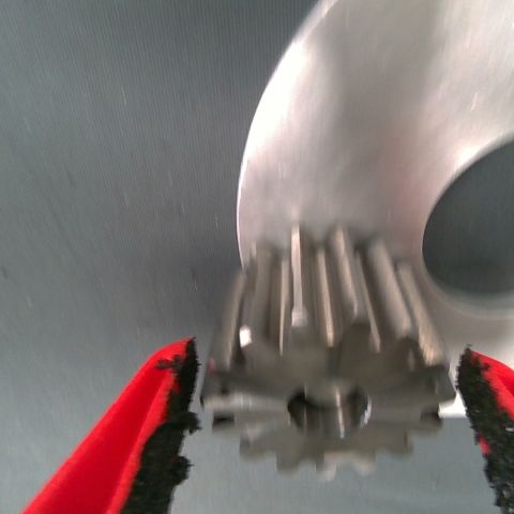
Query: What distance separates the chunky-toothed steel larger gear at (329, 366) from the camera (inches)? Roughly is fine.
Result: 3 inches
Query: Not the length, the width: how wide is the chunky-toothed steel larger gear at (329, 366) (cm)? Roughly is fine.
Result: 5 centimetres
